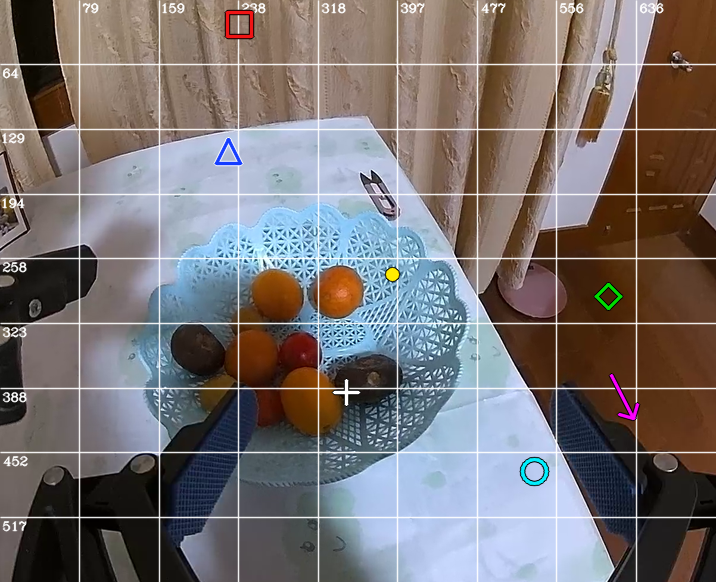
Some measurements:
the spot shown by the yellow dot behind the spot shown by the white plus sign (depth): 61 mm.
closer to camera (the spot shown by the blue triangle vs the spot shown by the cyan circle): The spot shown by the cyan circle.
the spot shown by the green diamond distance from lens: 1212 mm.
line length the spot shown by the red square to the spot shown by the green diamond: 1519 mm.
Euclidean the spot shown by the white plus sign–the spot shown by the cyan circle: 130 mm.
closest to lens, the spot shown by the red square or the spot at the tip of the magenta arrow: The spot shown by the red square.
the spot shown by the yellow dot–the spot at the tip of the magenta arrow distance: 1115 mm.
